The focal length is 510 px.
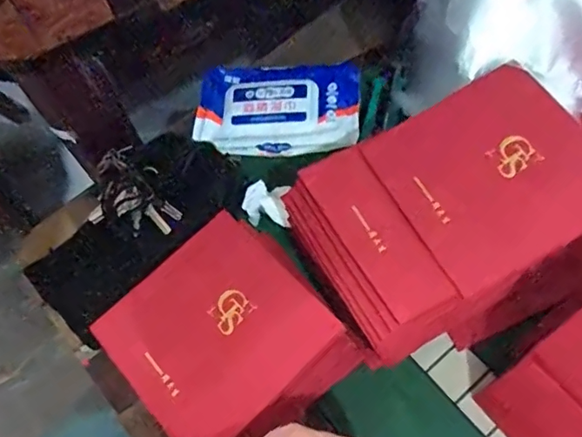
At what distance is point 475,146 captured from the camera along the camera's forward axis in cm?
37.9

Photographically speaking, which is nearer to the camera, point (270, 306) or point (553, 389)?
point (553, 389)

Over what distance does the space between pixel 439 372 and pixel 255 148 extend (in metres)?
0.26

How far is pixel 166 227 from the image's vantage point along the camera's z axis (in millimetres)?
453

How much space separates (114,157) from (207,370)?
0.21 meters

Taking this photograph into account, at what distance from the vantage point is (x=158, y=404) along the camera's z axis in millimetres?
412

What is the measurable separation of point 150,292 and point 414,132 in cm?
24.1

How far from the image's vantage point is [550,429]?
376mm

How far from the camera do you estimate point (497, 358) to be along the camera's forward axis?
0.41 metres

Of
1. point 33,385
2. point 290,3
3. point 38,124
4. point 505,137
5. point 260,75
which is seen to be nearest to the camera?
point 505,137

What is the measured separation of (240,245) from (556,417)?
0.27 m

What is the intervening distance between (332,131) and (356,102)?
0.04 m

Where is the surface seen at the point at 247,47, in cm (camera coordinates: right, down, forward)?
(-4.3, -16.9, 50.8)

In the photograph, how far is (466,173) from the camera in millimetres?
380

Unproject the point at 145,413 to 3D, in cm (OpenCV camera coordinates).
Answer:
(-11.8, 15.7, 41.4)

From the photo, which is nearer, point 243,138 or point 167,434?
point 167,434

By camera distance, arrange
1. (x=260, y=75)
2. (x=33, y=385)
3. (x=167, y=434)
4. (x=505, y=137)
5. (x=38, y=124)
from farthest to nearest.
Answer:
(x=38, y=124), (x=33, y=385), (x=260, y=75), (x=167, y=434), (x=505, y=137)

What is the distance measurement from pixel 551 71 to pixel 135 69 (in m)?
0.35

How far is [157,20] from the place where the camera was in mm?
422

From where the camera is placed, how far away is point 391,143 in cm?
39.1

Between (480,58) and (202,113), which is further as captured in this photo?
(202,113)

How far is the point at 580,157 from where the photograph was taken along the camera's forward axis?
359 mm

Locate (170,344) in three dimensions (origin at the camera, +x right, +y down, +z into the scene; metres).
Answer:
(-0.098, 0.103, 0.418)
